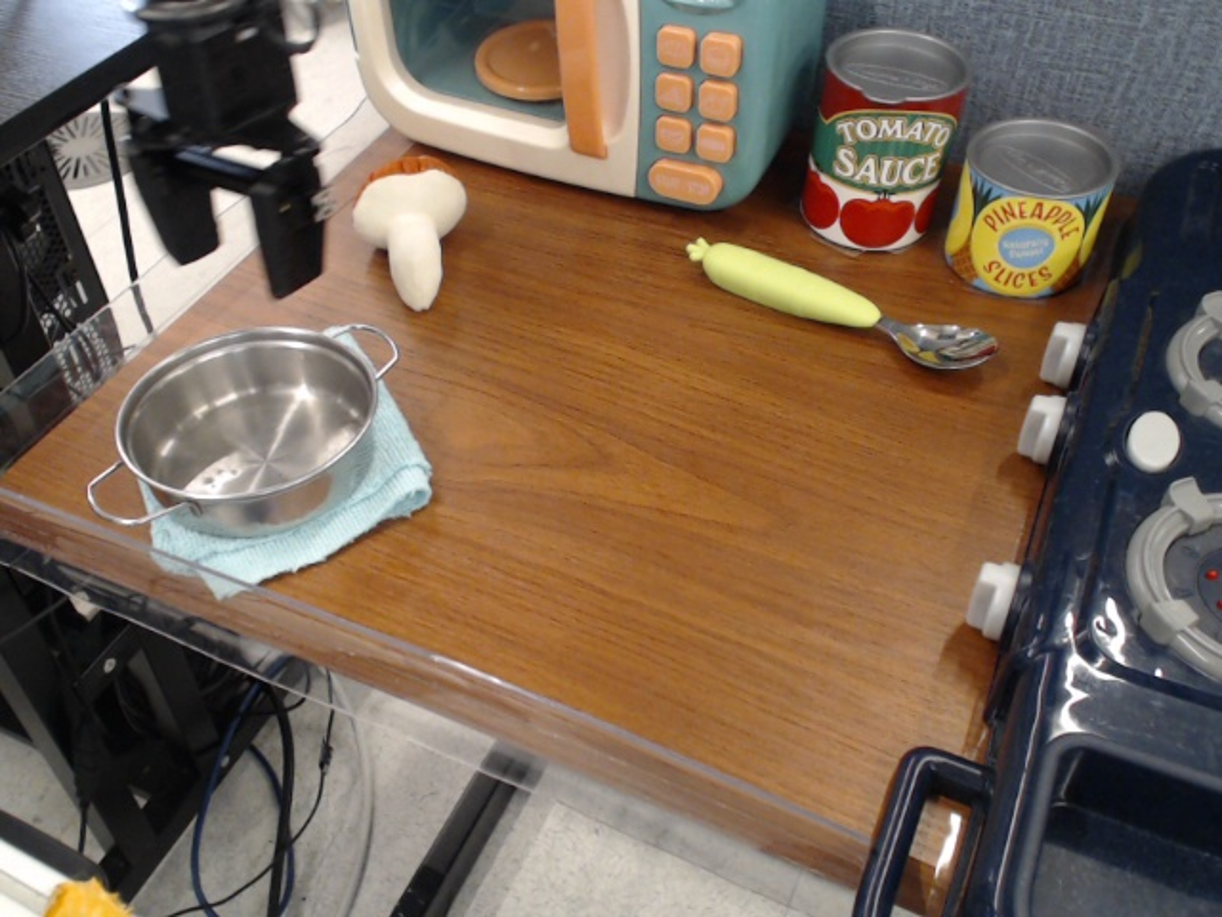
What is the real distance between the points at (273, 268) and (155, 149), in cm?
7.1
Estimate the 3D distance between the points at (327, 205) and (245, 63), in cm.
5.8
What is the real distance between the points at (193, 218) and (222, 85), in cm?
7.8
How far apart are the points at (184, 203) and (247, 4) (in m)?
0.093
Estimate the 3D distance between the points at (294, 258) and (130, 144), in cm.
7.9
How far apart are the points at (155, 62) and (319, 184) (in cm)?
7.2
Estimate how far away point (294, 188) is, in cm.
43.7
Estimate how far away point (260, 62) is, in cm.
43.7
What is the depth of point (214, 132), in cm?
43.1
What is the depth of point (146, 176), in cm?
46.1
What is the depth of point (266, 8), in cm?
43.2
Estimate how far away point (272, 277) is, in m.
0.457
